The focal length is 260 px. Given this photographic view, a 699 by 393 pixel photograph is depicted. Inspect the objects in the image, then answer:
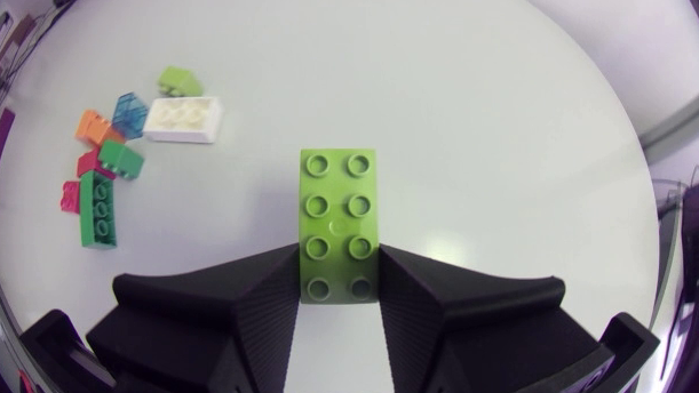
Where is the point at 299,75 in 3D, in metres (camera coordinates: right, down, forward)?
(-0.043, -0.103, 0.204)

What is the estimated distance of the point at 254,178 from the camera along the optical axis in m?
0.179

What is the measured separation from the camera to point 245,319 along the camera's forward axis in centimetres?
4.8

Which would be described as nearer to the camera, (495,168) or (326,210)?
(326,210)

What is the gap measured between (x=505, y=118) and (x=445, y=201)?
4.64 inches

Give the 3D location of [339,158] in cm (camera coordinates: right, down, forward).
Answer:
(-0.4, -1.5, 10.3)

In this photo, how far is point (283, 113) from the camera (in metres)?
0.194

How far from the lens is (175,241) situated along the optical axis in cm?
16.1

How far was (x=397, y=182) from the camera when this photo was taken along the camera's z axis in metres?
0.189

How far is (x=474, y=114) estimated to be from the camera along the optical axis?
8.38 inches

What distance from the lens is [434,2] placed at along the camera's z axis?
255 mm

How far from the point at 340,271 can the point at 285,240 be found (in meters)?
0.081

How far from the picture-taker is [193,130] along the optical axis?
0.165m

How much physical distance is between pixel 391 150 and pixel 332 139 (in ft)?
0.150

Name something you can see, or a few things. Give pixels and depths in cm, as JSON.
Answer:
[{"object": "long lime-green duplo brick", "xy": [339, 223], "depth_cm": 10.1}]

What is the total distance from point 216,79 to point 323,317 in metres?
0.216

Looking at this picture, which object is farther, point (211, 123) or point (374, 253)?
point (211, 123)

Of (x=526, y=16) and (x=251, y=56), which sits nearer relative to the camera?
(x=251, y=56)
